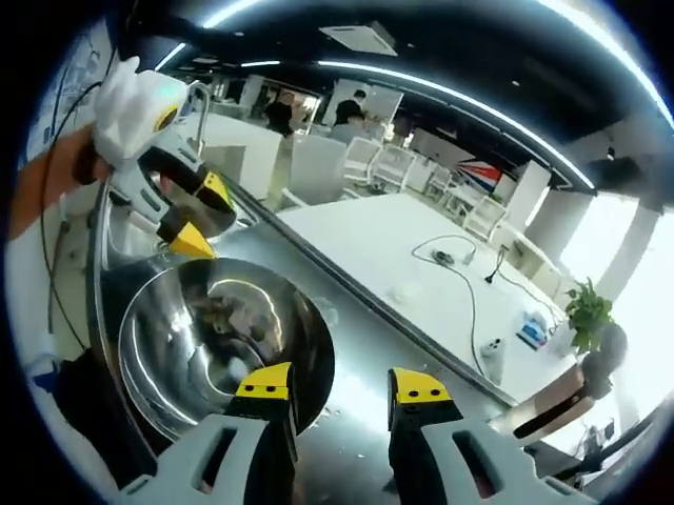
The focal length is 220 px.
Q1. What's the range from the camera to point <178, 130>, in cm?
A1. 113.2 cm.

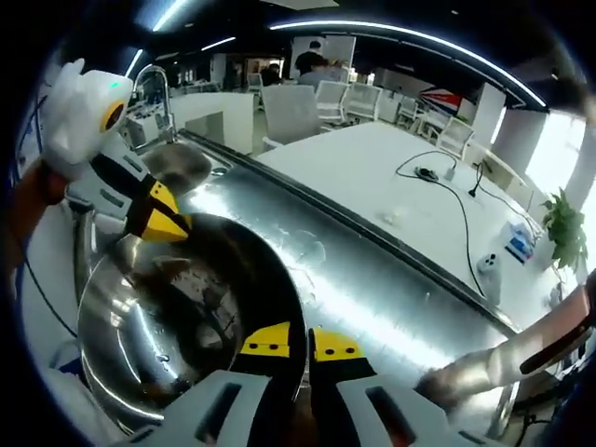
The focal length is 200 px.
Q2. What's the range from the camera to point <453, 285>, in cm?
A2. 22.7 cm.

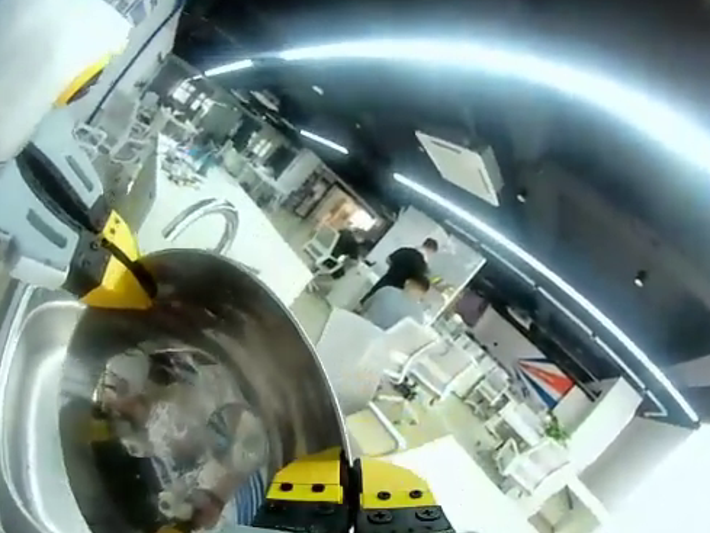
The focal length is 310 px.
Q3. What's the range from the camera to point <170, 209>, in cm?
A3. 126.5 cm.

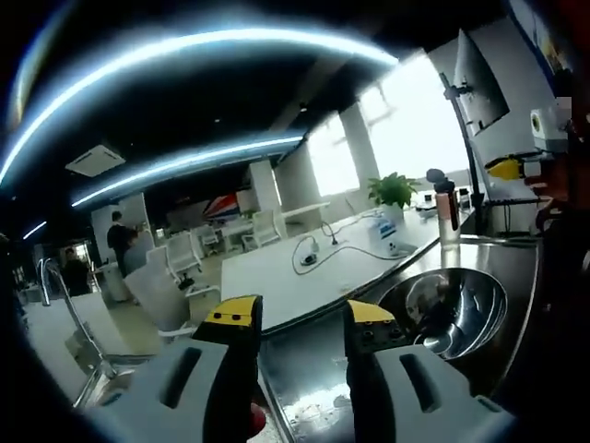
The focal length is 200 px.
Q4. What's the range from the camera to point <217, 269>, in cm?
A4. 364.8 cm.

